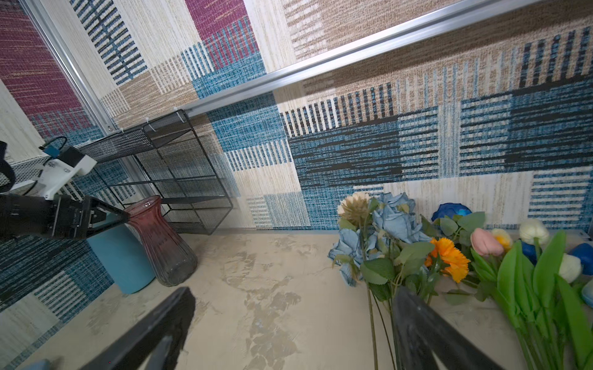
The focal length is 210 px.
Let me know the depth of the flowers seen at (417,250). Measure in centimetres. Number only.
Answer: 30.8
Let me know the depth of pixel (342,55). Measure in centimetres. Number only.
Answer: 36.3
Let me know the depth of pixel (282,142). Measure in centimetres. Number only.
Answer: 54.3
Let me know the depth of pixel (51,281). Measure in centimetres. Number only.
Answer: 59.4
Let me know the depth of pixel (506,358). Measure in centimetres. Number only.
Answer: 26.4
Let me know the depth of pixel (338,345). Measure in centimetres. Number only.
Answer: 32.8
